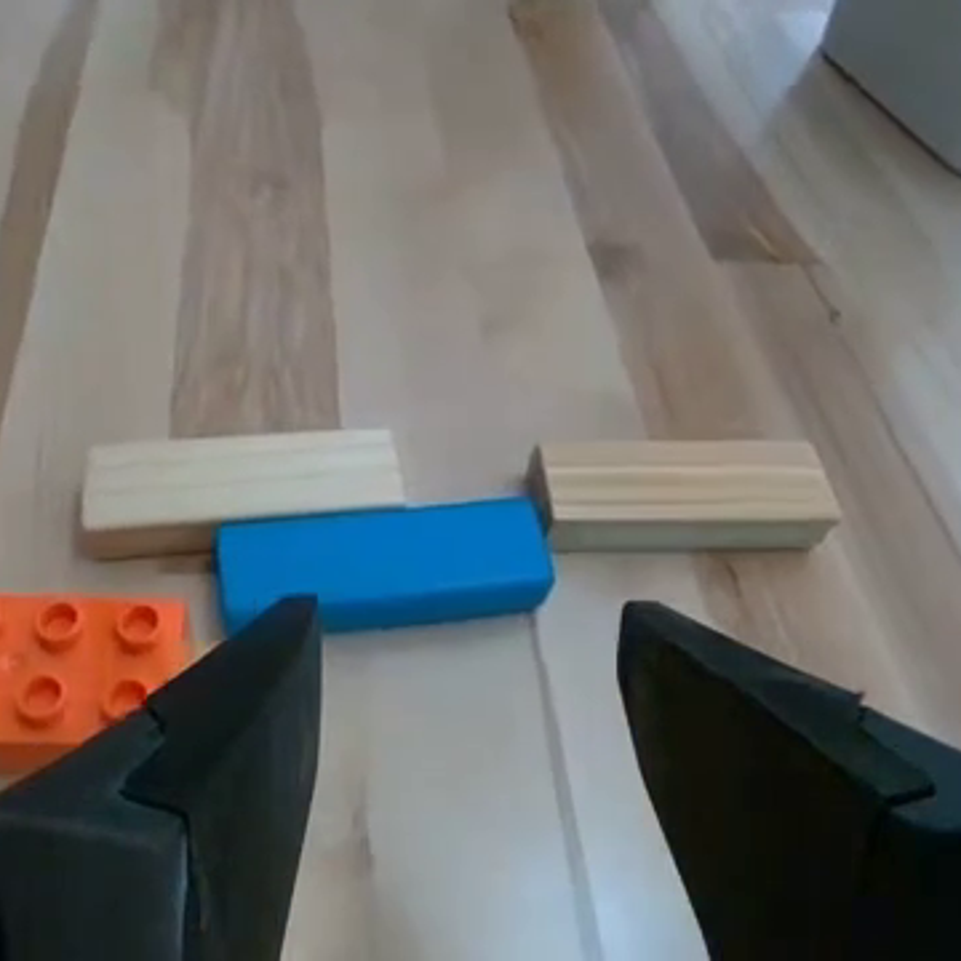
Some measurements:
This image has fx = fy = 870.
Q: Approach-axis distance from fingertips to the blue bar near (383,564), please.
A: 8 cm
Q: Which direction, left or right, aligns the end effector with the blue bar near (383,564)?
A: left
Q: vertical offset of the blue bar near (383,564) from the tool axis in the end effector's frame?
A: down: 3 cm
